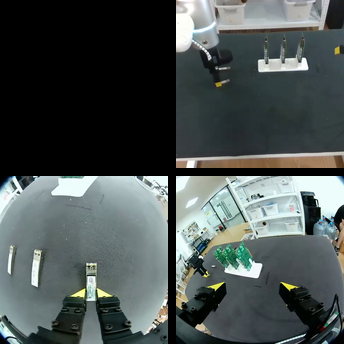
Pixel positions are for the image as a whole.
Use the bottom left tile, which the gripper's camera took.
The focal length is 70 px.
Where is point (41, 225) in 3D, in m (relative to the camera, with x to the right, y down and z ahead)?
(-0.078, -0.063, 0.107)

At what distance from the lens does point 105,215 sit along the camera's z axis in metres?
0.115

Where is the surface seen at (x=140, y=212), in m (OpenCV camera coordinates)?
(0.146, -0.131, 0.123)

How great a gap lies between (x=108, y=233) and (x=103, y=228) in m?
0.012

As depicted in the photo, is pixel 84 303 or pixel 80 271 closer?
pixel 84 303

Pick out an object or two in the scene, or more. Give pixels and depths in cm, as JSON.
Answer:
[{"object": "optical module", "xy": [91, 281], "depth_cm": 10.1}]

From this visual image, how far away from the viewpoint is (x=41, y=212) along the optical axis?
0.108 metres

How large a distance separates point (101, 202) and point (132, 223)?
7.9 centimetres

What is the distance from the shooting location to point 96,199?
116 mm

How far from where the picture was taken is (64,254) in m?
0.107

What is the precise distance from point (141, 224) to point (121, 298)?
0.562 ft

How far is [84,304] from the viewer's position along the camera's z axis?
0.240 ft

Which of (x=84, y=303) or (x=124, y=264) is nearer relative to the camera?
(x=84, y=303)

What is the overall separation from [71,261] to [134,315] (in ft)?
0.626

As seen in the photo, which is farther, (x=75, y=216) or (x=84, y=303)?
(x=75, y=216)

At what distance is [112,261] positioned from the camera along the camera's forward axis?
110mm

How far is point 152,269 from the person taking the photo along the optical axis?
0.115 m

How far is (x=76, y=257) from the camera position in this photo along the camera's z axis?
10.7 centimetres
